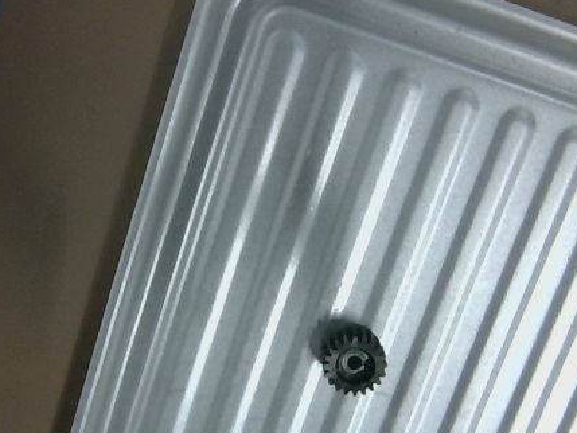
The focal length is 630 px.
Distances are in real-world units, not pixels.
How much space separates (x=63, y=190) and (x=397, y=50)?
120 mm

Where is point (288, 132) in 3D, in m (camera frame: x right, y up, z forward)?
(0.000, 0.028, 0.208)

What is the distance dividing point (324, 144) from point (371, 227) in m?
0.032

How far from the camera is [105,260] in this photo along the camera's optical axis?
21.5 centimetres

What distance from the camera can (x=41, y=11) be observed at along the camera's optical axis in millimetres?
205

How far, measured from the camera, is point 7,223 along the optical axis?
8.41 inches

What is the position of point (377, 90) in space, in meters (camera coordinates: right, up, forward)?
(0.029, 0.041, 0.207)

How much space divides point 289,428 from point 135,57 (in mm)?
138

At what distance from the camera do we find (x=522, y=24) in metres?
0.200

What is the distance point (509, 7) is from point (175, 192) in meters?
0.121

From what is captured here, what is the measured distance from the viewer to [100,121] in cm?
21.0

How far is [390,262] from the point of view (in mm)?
214

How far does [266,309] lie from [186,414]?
0.049m

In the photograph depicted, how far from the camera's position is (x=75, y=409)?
222mm

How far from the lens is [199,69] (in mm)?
202

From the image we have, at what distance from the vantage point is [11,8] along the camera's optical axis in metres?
0.205

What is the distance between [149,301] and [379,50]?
0.114 meters

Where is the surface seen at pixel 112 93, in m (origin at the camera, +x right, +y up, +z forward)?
(-0.058, 0.040, 0.208)
